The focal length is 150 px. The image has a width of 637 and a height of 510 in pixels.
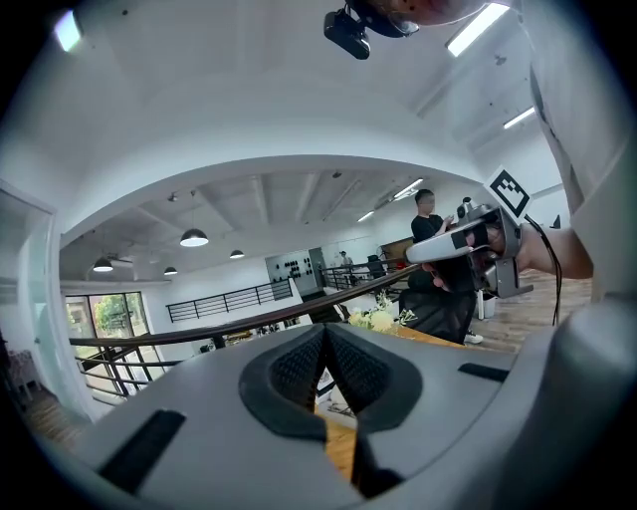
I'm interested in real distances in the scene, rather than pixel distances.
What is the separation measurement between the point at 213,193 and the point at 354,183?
4.20m

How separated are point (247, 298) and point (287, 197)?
4620mm

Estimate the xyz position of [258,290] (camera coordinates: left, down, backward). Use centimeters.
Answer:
(280.0, 166.1, -642.9)

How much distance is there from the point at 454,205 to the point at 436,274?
636.8 cm

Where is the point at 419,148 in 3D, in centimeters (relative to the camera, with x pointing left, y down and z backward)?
(-143.1, -151.3, -167.3)

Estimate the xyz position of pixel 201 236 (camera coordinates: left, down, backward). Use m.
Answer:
(2.091, -0.304, -2.246)

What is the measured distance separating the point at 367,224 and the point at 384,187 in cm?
343.4

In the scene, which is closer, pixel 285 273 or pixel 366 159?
pixel 366 159

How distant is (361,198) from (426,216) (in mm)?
4952

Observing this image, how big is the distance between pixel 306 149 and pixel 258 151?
405 mm

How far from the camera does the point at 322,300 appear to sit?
112.8 cm

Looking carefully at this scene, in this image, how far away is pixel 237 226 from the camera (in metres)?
5.68

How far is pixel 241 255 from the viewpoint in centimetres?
518.4

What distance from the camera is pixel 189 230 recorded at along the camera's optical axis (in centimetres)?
214.2

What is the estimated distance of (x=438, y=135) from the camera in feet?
6.48

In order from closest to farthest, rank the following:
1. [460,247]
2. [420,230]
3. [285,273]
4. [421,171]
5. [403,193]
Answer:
[460,247]
[420,230]
[421,171]
[403,193]
[285,273]

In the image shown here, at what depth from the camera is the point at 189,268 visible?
17.643ft

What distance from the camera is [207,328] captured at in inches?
33.52

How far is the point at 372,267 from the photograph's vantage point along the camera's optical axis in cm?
381.1

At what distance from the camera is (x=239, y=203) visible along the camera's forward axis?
4285mm

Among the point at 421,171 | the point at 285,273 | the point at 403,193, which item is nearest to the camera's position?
the point at 421,171

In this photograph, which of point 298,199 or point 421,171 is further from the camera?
point 298,199

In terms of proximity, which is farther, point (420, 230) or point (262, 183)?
point (262, 183)
